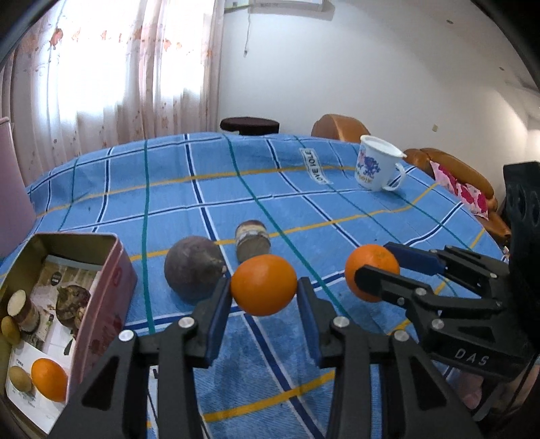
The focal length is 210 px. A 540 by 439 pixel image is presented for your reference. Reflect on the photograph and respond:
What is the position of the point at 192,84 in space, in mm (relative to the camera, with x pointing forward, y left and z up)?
(1518, 686, 1399)

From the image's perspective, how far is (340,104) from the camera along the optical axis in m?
1.972

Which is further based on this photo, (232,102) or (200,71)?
(232,102)

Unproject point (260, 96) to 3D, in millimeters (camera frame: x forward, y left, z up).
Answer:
(2057, 43, 1580)

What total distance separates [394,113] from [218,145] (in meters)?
2.672

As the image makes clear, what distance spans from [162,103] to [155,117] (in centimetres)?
15.1

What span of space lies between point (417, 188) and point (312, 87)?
2.206 meters

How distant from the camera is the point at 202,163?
0.328 m

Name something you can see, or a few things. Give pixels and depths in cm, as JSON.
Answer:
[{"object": "dark stool", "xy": [249, 124], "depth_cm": 179.8}, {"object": "pink tin", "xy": [111, 290], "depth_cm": 11.9}, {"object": "dark purple round fruit", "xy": [193, 267], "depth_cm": 13.6}]

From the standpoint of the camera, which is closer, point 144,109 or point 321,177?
point 321,177

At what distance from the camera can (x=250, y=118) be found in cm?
203.8

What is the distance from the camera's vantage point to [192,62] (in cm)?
137.0

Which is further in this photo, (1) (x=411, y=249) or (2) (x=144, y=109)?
(2) (x=144, y=109)

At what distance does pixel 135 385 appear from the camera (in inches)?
1.76

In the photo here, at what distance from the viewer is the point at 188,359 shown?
0.061 metres

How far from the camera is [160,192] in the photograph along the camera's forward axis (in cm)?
28.4

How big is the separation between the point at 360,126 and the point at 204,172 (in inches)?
54.31

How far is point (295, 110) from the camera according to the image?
210.8cm
